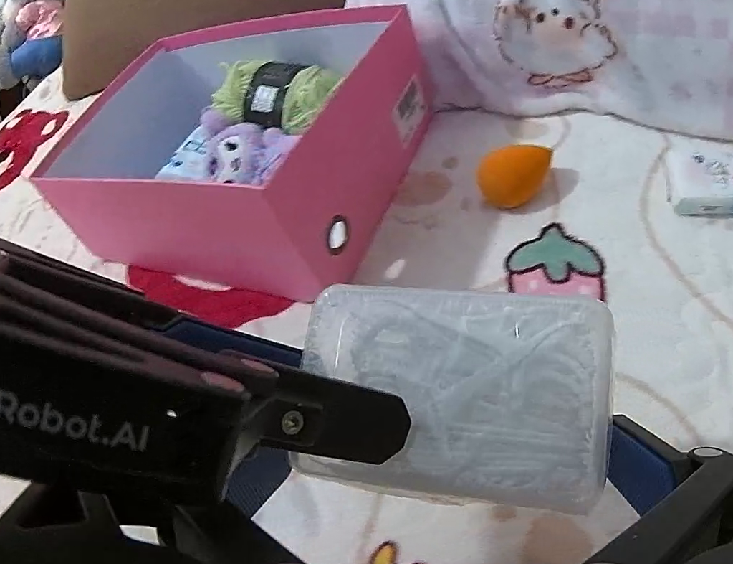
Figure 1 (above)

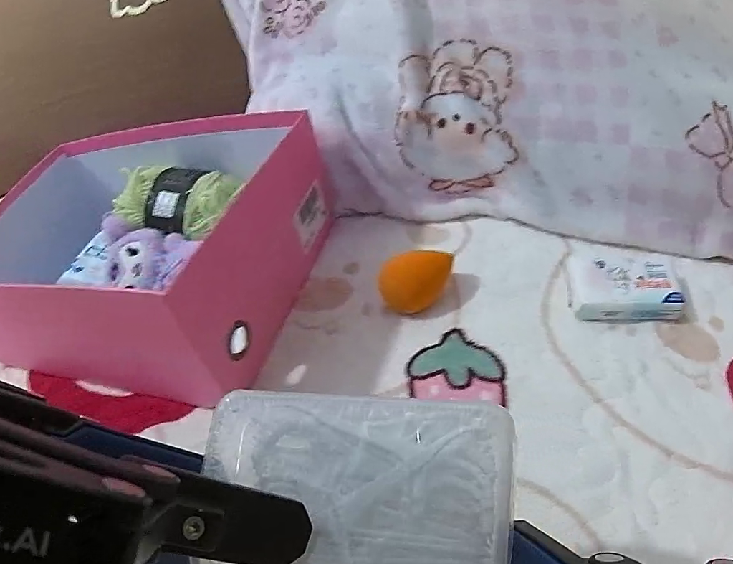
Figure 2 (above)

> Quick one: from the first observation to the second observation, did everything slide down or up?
down
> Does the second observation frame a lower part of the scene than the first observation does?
no
